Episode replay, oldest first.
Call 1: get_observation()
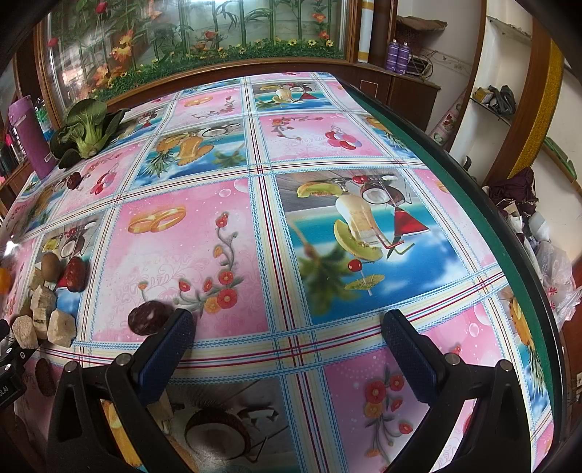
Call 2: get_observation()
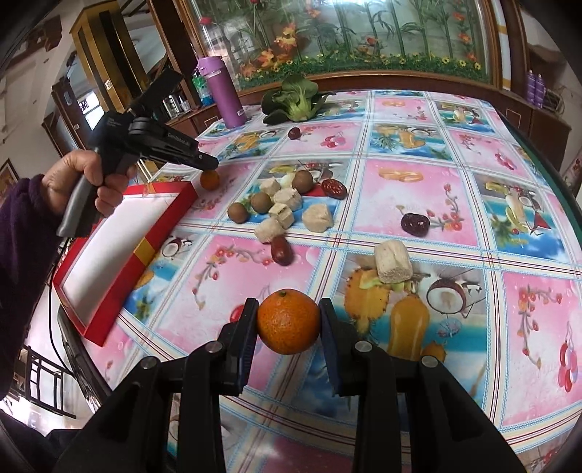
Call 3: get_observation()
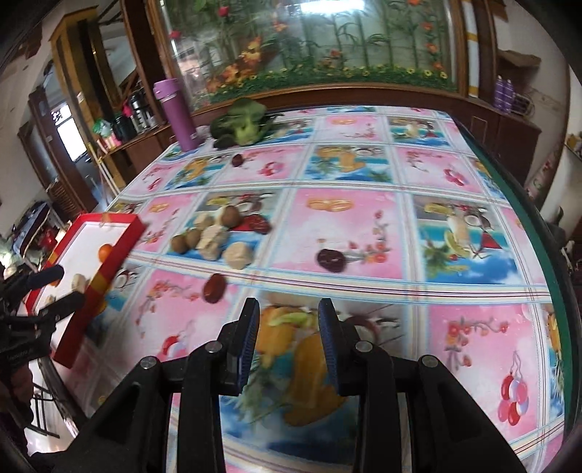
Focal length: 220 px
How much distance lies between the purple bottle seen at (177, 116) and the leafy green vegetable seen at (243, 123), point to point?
About 22.3 cm.
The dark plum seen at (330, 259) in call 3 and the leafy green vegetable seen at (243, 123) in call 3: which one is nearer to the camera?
The dark plum.
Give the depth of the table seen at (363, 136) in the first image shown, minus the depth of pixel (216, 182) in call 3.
-11.3 cm.
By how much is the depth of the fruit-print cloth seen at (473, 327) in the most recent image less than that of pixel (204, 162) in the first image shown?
7.4 cm.
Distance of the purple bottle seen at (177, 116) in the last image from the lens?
About 45.9 cm.
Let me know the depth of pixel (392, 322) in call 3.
About 15.1 cm.
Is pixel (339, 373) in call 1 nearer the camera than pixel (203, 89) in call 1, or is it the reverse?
Pixel (339, 373) in call 1.
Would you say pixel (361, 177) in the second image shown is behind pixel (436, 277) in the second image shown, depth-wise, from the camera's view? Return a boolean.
True
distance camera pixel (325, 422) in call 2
About 10.1 cm.
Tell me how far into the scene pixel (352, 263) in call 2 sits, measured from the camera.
About 17.4 cm.
